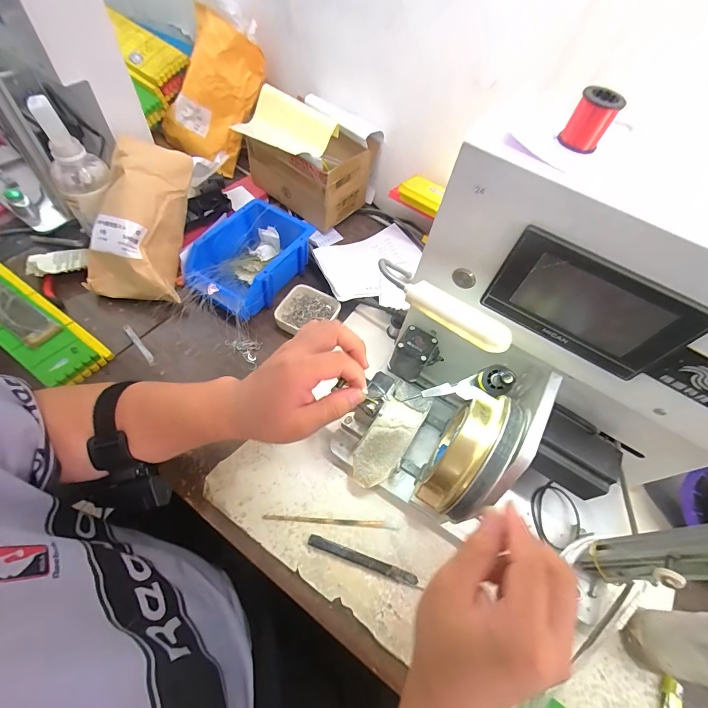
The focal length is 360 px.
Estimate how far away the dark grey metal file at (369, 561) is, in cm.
40.6
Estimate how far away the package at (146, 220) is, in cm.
53.7
